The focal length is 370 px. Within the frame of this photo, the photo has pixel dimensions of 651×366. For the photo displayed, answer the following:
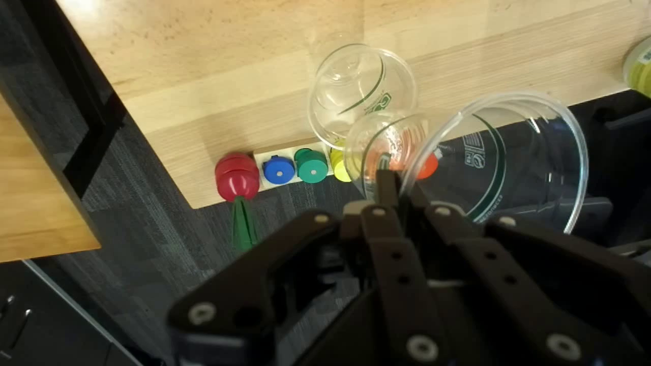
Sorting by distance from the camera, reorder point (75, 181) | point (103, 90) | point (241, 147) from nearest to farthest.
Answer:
point (241, 147), point (75, 181), point (103, 90)

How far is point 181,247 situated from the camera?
1.579 m

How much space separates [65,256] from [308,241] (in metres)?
1.747

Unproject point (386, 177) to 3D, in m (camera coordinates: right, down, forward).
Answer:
(0.025, -0.003, 0.158)

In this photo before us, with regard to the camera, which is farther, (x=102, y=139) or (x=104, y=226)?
(x=104, y=226)

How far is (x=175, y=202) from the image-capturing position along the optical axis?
1437 millimetres

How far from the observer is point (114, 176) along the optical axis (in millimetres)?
1324

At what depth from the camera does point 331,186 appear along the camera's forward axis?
5.186 ft

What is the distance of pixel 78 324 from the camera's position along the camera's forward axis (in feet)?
4.777

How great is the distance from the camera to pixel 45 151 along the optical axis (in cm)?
56.1

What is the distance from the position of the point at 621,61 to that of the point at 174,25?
506 mm

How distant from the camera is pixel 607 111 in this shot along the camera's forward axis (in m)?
1.559

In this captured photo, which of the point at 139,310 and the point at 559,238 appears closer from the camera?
the point at 559,238

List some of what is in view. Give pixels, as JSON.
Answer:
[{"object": "clear plastic cup", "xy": [364, 91]}]

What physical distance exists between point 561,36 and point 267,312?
0.474 meters

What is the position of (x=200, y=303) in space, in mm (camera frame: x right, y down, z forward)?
(-29, 27, 84)

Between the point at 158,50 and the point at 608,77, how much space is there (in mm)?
519

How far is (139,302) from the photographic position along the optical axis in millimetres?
1741
